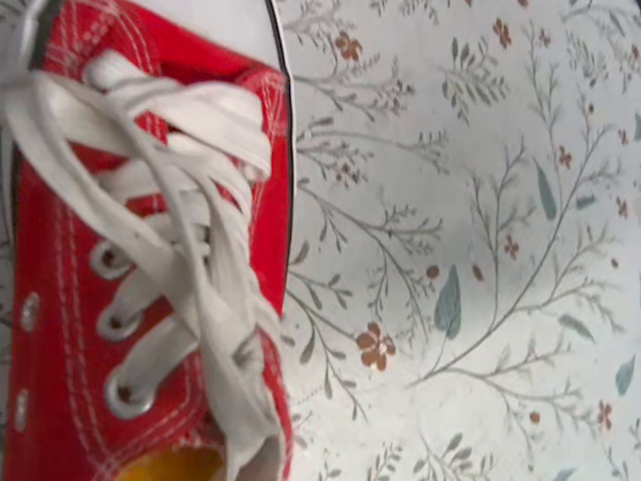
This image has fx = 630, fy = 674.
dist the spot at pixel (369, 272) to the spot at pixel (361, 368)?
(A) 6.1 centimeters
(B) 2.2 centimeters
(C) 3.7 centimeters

(C)

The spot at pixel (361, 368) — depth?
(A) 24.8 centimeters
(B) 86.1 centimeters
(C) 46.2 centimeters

(A)

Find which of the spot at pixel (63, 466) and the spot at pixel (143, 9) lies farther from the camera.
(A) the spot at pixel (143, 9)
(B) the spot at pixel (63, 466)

(A)

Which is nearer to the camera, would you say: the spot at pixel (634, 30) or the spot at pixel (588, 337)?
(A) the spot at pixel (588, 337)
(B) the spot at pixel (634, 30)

(A)

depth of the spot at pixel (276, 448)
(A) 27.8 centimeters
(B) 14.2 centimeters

(B)

